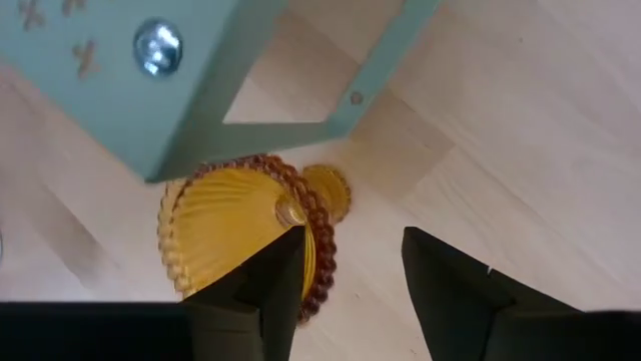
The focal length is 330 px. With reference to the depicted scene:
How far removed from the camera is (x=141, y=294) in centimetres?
25.9

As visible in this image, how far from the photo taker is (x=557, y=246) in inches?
6.29

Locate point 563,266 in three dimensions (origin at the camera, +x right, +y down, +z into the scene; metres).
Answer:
(0.120, 0.041, 0.160)

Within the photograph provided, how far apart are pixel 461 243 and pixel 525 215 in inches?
1.34

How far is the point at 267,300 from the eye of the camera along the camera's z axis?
0.062m

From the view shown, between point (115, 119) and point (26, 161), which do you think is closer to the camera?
point (115, 119)

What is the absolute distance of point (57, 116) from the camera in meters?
0.258

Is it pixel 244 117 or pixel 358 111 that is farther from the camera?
pixel 244 117

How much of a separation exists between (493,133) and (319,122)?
8.9 cm

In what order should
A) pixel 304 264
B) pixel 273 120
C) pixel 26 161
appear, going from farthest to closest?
pixel 26 161 → pixel 273 120 → pixel 304 264

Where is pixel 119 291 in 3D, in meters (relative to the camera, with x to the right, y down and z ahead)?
(-0.169, 0.089, 0.266)

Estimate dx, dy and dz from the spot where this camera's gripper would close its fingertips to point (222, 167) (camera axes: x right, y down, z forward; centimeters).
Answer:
(-4.5, -2.5, 0.3)

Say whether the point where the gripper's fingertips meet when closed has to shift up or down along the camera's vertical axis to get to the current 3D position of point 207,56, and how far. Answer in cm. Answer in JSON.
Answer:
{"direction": "up", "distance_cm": 4.0}

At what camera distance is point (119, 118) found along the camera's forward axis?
0.060m

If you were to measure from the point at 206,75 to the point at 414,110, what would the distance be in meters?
0.137

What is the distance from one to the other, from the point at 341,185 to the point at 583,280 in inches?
5.13

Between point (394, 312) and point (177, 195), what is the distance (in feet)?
0.467

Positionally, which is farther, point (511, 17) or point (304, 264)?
point (511, 17)

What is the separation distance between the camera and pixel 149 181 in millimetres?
62

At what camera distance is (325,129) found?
0.172 meters

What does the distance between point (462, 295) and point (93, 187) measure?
0.937 feet

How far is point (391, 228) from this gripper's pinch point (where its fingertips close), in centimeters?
8.1

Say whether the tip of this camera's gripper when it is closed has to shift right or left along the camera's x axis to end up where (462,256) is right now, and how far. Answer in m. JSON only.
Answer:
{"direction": "right", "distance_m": 0.025}

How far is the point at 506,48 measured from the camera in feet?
0.506

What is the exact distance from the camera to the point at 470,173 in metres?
0.168

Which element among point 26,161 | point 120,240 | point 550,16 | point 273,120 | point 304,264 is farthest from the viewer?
point 26,161

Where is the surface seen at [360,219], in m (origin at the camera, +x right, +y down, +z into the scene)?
(0.021, 0.021, 0.190)
